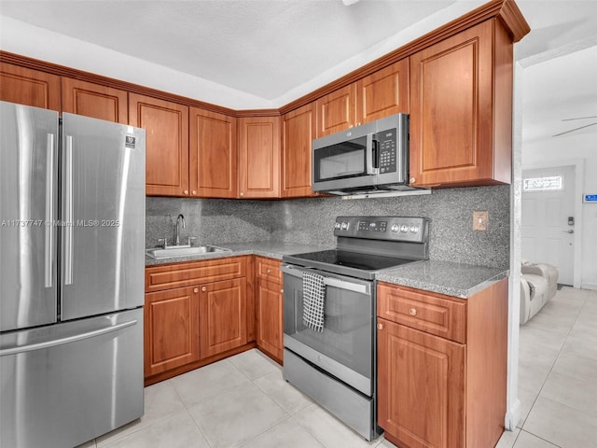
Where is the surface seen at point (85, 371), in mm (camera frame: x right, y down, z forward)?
(-1119, 776, 1556)

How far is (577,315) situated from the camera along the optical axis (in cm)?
354

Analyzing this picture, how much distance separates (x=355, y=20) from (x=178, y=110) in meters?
1.53

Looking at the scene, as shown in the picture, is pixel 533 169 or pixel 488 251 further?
pixel 533 169

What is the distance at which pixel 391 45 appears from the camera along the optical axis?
224 centimetres

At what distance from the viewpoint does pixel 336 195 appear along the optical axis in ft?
8.41

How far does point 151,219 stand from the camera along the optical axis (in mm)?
2652

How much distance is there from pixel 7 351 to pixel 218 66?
250 cm

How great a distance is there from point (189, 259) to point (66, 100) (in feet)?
4.39

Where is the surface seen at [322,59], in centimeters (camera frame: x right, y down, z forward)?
(21, -143, 258)

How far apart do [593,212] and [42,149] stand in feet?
22.0

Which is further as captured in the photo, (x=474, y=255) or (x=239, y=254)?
(x=239, y=254)

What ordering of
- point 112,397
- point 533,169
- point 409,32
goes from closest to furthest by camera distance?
point 112,397
point 409,32
point 533,169

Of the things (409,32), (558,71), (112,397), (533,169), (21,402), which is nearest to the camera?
(21,402)

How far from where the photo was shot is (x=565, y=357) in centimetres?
253

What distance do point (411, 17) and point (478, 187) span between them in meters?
1.25

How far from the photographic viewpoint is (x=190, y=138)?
2553 mm

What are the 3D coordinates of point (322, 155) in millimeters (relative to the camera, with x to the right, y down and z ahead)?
(187, -538, 2324)

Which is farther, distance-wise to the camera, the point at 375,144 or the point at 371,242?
the point at 371,242

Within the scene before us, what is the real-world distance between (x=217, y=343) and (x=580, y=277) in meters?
5.73

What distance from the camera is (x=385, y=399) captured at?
155 centimetres

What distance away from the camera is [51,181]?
1442 mm

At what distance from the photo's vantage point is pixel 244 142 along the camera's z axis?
284 cm
